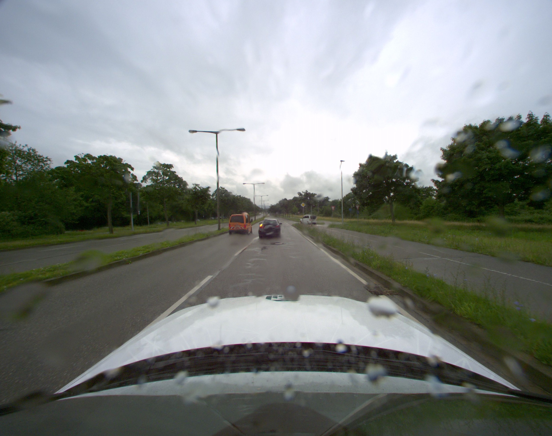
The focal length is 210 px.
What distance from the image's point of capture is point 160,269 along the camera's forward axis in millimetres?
6259

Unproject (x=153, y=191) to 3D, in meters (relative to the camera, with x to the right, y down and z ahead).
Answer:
(-19.12, -3.70, 31.18)

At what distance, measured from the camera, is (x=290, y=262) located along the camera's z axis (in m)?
6.99

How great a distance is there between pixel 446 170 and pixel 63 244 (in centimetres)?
3969

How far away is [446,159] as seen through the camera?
24.7 meters

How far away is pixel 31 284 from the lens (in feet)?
14.2

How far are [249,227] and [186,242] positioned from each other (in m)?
7.01

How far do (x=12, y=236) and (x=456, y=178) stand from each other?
4422 cm

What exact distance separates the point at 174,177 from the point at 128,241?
22010mm

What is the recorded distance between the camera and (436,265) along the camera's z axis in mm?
5445

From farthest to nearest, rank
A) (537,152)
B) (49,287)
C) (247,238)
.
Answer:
(537,152) → (247,238) → (49,287)

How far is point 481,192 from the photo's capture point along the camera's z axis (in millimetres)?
23491

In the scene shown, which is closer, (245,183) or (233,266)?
(233,266)

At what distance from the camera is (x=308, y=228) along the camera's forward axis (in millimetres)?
18822

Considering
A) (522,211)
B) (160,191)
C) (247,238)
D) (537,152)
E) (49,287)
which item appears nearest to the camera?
(49,287)

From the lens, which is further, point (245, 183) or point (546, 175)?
point (245, 183)

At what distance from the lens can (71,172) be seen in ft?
64.6

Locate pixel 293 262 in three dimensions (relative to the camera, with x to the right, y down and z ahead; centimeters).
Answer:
(44, 149, 681)

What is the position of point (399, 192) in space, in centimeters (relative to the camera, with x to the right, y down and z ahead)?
(1735, -351, 2990)

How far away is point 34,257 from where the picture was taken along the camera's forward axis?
929cm

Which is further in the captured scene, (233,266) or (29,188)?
(29,188)

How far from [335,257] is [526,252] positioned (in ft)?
17.5

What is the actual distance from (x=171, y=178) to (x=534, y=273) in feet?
126
